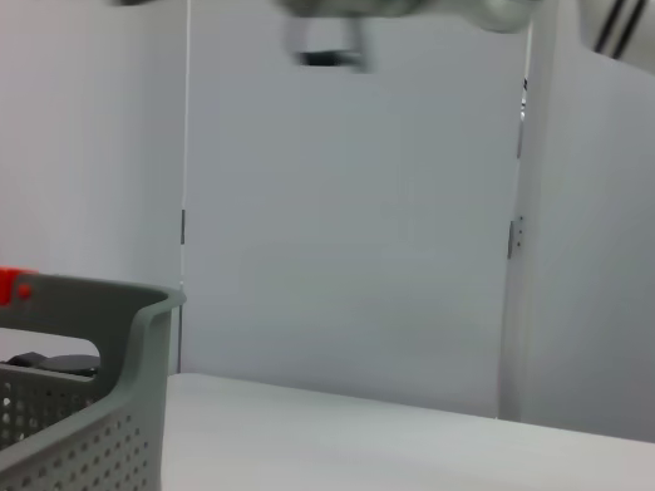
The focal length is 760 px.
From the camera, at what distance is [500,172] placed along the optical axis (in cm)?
86.4

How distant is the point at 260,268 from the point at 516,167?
32.2cm

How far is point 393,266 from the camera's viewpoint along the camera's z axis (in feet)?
2.960

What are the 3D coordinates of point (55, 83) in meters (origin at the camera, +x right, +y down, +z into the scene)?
(-0.245, -0.146, 0.686)

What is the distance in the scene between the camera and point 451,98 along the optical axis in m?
0.866

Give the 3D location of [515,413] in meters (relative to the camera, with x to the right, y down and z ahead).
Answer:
(0.223, 0.201, 0.923)

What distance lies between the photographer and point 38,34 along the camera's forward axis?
65.7cm

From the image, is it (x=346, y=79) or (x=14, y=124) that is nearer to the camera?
(x=14, y=124)

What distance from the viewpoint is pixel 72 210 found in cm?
72.6

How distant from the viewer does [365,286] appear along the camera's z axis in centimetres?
91.2

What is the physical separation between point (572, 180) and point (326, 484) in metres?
0.454

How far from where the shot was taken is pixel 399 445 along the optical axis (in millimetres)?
760

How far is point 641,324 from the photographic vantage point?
90.3cm

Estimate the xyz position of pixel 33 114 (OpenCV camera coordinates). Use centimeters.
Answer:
(-25.6, -11.4, 66.0)

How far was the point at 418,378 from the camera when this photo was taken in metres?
0.911

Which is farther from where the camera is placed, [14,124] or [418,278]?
[418,278]

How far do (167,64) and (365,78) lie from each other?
22.8 centimetres

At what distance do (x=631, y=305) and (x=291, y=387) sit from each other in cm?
41.0

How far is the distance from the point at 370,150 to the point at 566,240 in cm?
24.6

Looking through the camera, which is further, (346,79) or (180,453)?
(346,79)

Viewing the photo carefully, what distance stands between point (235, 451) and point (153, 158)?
1.141 ft
